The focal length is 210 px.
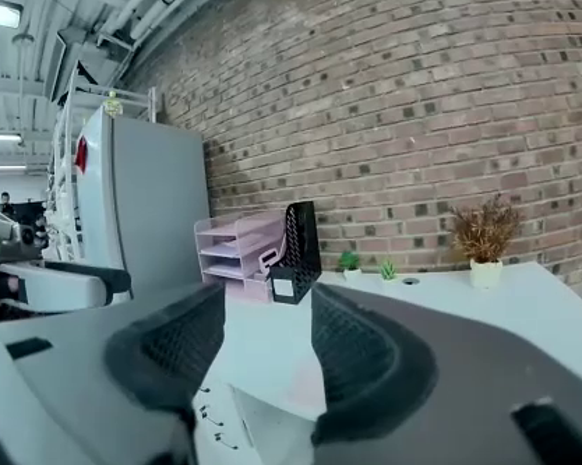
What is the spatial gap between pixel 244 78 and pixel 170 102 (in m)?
0.708

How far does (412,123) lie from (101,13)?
2.516m

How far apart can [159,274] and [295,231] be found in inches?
23.73

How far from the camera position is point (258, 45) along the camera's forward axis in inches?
30.73

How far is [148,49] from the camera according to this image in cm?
119.9

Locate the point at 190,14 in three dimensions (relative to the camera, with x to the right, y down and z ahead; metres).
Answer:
(-0.722, -1.567, 0.909)

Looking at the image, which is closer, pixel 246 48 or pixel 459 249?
pixel 459 249

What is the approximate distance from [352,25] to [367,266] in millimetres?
986

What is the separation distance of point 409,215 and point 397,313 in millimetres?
753

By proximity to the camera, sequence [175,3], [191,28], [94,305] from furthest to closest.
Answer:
[191,28] → [175,3] → [94,305]

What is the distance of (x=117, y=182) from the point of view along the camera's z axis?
2.050ft

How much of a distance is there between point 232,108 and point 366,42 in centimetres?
71.9

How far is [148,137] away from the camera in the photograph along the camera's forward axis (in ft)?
2.352

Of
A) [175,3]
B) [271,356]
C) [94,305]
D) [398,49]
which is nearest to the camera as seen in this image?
[94,305]

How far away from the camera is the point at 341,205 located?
82.7 cm

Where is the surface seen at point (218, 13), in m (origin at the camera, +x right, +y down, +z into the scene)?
(-0.434, -1.352, 0.816)

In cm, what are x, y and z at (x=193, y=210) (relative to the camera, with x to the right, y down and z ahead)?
(-48.2, -9.7, 97.3)

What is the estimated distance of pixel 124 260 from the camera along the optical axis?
673 mm

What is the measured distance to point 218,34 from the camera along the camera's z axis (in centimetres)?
86.0

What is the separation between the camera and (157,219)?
0.794 m

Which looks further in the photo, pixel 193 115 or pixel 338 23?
pixel 193 115

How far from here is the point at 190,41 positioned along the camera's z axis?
3.155 ft

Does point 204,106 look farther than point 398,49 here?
Yes
